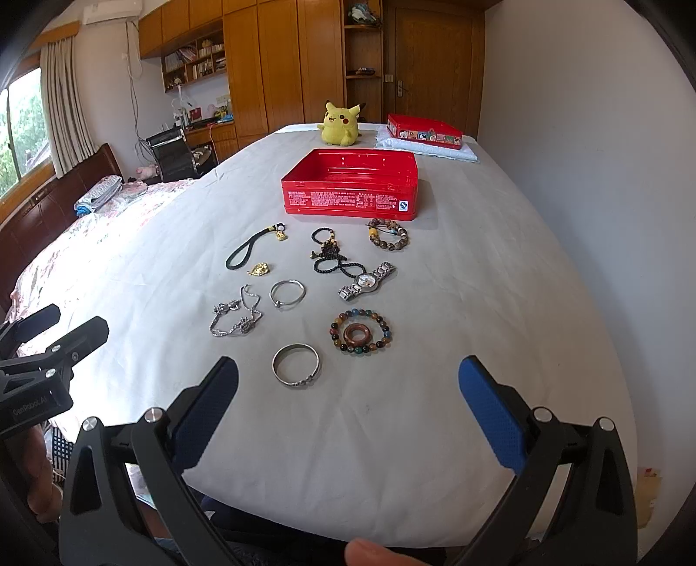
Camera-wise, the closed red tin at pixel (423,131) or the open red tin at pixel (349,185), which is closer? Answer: the open red tin
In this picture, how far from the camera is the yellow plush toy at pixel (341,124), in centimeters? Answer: roughly 76.1 cm
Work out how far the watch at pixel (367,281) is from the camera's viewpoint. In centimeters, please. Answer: roughly 34.2 cm
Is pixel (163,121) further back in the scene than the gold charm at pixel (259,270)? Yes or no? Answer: yes
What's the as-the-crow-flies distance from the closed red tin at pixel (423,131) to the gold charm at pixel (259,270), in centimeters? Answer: roughly 74.8 cm
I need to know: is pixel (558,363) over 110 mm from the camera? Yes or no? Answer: yes
